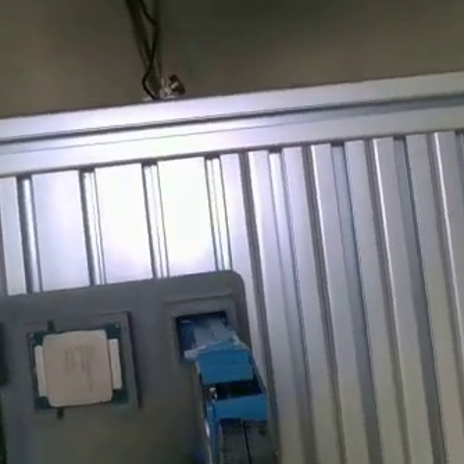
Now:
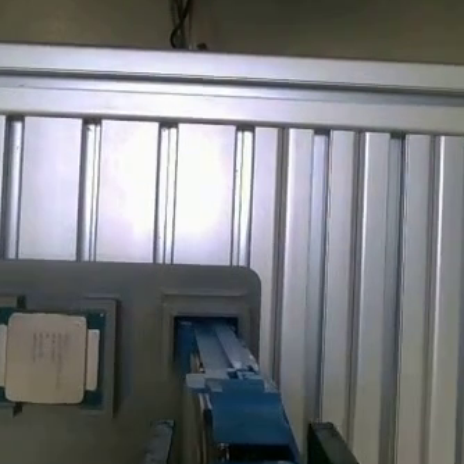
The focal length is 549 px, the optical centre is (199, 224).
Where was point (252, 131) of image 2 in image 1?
[218, 158]
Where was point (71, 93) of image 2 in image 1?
[64, 150]
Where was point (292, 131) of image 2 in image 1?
[250, 153]
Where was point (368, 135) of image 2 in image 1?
[314, 147]
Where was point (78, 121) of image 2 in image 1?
[75, 172]
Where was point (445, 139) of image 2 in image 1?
[377, 141]
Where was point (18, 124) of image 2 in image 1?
[27, 181]
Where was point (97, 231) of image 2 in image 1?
[104, 259]
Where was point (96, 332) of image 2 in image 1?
[115, 341]
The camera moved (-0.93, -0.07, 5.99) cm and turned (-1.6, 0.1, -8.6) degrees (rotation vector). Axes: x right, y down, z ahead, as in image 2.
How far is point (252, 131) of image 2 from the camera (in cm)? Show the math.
In image 1: (218, 158)
Lens distortion: small
With the camera's turn undone = (218, 158) rotated by (1.6, -0.1, 8.6) degrees = (228, 146)
Parallax in x = 228 - 252 = -24 px
Pixels from centre = 228 - 199 = 29 px
Depth = (focal length * move right - pixels from centre * move ahead) / parallax = (549 * (-0.93) - 29 * 5.99) / (-24) = (-510.57 - 173.71) / (-24) = -684.28 / (-24) = 28.5 cm
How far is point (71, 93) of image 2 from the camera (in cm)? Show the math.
In image 1: (64, 150)
Lens distortion: small
With the camera's turn undone = (64, 150) rotated by (1.6, -0.1, 8.6) degrees = (76, 115)
Parallax in y = 115 - 93 = 22 px
Pixels from centre = 115 - 224 = -109 px
Depth = (focal length * move down - pixels from centre * move ahead) / parallax = (549 * (-0.07) - (-109) * 5.99) / 22 = (-38.43 - (-652.91)) / 22 = 614.48 / 22 = 27.9 cm
